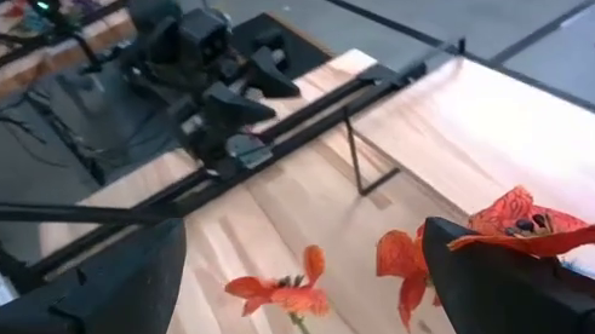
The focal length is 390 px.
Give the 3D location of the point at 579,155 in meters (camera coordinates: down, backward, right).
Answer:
(-0.012, -0.411, 0.287)

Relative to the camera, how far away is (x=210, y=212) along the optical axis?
66.5cm

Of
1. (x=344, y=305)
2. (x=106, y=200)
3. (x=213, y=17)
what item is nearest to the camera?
(x=213, y=17)

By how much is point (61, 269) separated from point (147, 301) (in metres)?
0.677

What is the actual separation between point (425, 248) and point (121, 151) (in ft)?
6.522

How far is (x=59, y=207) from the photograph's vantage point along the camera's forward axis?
0.552 m

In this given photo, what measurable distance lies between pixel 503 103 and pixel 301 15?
8.933ft

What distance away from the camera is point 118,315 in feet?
0.222

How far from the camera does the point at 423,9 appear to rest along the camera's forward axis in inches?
103.88

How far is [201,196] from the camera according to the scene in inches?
26.54

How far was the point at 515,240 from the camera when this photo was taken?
0.086 m

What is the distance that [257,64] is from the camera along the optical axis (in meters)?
0.435

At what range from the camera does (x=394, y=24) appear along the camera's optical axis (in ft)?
8.463

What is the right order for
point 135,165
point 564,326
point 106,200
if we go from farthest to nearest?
point 135,165 → point 106,200 → point 564,326

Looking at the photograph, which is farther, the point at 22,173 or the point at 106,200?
the point at 22,173

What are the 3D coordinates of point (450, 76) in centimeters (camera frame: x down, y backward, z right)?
(-12.1, -53.8, 20.4)

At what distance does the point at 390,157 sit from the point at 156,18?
0.307 meters

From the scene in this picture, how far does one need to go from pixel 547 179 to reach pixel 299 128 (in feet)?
1.414

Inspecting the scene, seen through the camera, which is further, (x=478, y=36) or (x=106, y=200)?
(x=478, y=36)

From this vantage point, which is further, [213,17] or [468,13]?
[468,13]

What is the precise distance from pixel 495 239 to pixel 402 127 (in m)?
0.418

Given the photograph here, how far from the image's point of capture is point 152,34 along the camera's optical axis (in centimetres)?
43.0

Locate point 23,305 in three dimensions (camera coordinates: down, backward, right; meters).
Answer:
(0.022, -0.059, -0.043)
